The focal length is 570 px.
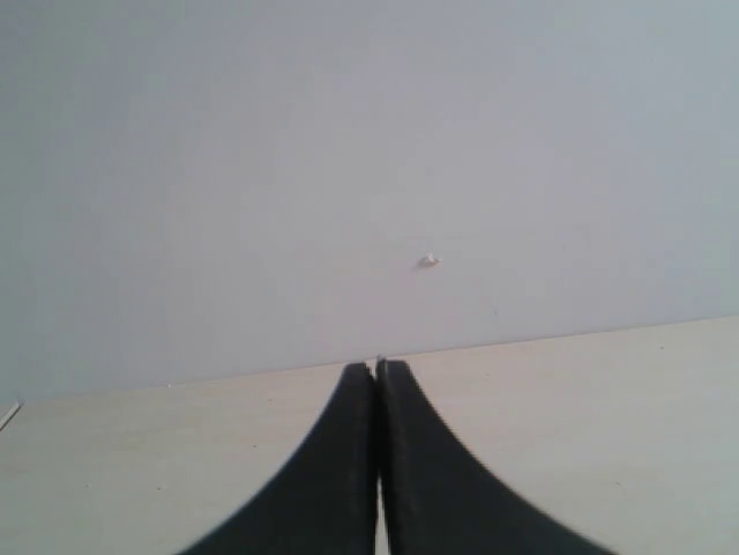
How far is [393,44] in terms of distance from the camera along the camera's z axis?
60.5cm

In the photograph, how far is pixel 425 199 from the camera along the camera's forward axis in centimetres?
67.3

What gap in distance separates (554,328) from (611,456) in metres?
0.252

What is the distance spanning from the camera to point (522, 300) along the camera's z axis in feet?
2.413

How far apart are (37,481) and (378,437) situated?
1.945 feet

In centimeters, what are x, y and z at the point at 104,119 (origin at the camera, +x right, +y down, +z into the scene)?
(-27.5, -13.8, 60.1)

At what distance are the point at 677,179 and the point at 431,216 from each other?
0.305 metres

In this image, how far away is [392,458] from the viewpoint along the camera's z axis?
83mm

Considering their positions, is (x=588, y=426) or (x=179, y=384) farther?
(x=179, y=384)

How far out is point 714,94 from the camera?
0.666 metres

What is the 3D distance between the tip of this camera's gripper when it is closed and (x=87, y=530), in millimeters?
483

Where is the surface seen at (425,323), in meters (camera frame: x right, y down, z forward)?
(0.075, 0.092, 0.732)

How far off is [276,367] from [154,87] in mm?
361

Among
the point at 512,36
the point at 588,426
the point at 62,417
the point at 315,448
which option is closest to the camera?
the point at 315,448

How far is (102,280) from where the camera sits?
663 mm

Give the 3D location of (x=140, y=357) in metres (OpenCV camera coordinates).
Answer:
(-0.279, 0.130, 0.702)

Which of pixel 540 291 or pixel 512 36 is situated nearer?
pixel 512 36

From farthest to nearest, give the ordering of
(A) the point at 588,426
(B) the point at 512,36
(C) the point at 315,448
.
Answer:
(B) the point at 512,36
(A) the point at 588,426
(C) the point at 315,448

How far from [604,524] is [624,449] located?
104 mm

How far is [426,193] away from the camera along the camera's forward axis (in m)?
0.671

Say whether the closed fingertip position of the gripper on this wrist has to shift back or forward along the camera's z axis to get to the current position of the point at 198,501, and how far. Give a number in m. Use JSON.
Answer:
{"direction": "forward", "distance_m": 0.389}

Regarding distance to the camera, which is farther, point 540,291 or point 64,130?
point 540,291

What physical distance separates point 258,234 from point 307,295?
0.323ft

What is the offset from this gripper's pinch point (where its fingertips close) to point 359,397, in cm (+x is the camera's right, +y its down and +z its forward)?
(-0.3, -0.7, -2.1)

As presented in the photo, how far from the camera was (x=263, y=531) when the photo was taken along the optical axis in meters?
0.063

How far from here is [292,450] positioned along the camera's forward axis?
56.9 cm

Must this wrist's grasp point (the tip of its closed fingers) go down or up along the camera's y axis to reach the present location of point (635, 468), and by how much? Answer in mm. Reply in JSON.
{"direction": "down", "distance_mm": 157}
